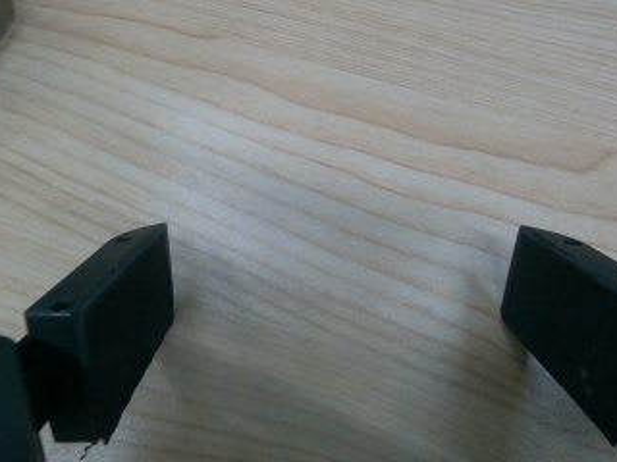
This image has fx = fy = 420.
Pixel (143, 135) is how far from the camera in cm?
12.6
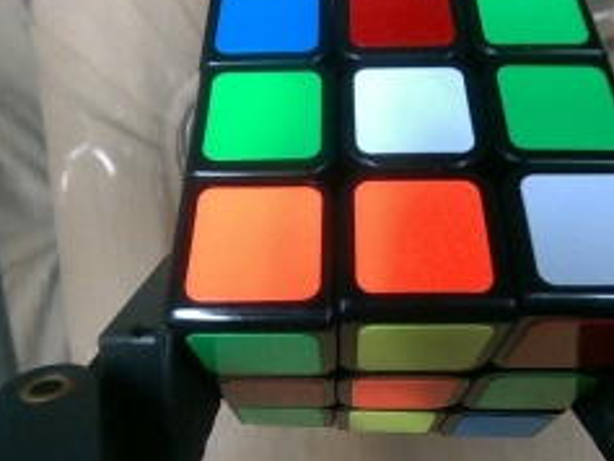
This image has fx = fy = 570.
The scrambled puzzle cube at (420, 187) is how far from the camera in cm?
7.4
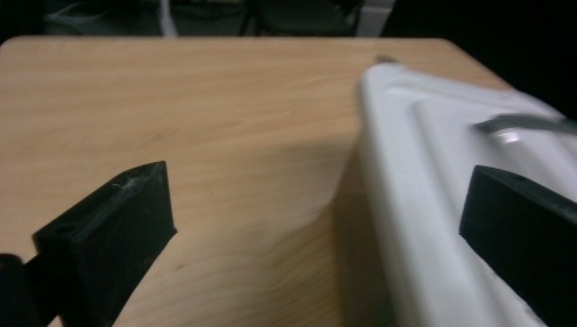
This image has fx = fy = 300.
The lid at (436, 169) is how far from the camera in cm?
16.1
